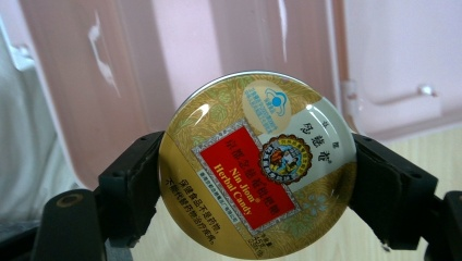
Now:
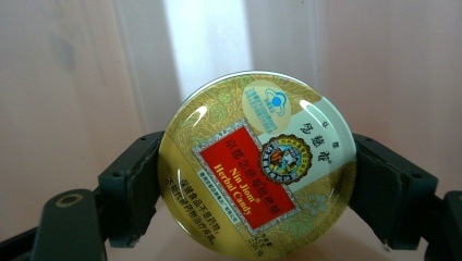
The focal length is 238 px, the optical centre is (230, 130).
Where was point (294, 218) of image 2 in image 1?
moved
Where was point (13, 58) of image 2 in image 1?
[43, 54]
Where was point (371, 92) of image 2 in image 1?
[304, 73]
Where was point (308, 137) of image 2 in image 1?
moved
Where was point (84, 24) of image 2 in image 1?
[95, 29]
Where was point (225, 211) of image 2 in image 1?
moved
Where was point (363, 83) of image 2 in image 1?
[297, 67]
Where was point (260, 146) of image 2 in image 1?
moved
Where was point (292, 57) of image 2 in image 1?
[245, 49]
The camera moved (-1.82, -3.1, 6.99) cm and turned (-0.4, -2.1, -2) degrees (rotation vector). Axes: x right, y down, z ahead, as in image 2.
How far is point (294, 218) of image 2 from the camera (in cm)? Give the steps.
Match in image 1: it moved, so can't triangulate
Depth by eye ≈ 7.1 cm
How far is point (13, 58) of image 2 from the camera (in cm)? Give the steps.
Match in image 1: (43, 54)
Lens distortion: small
Corrected for the turn = (43, 54) rotated by (0.4, 2.1, 2) degrees = (59, 48)
Shift in x = 59 − 13 = 46 px
Pixels from centre = 59 − 230 = -171 px
Depth = (focal length × move right − pixels from centre × move ahead) ÷ shift = (238 × (-1.82) − (-171) × 6.99) ÷ 46 = (-433.16 − (-1195.29)) ÷ 46 = 762.13 ÷ 46 = 16.6 cm
